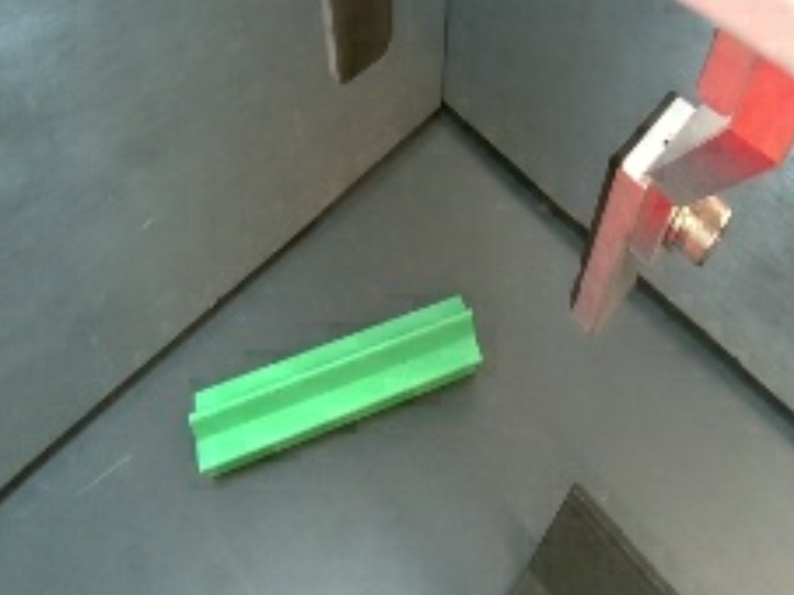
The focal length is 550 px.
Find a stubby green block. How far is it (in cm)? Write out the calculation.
Position in the image: (285, 404)
Edge pixels: (196, 438), (474, 333)
Size in pixels = √((474 - 196)² + (438 - 333)²) = 297 px
True size ≈ 15.0 cm
Depth = focal length × true size / size in pixels = 550 × 15.0 / 297 = 27.8 cm
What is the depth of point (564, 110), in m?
0.361
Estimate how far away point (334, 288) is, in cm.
34.4
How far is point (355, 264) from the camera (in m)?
0.352
